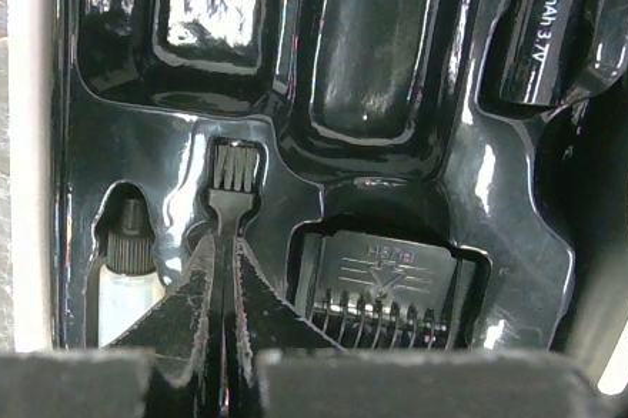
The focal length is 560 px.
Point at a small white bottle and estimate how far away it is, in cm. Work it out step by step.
Location: (132, 288)
Opposite edges: (100, 271), (156, 271)
Size in pixels = 156 - 100 = 56 px
Real size: about 1.7 cm
Distance from the camera = focal length * real size / size in pixels = 560 * 1.7 / 56 = 17.0 cm
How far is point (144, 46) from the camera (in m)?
0.185
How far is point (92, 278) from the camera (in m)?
0.172
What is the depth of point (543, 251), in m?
0.140
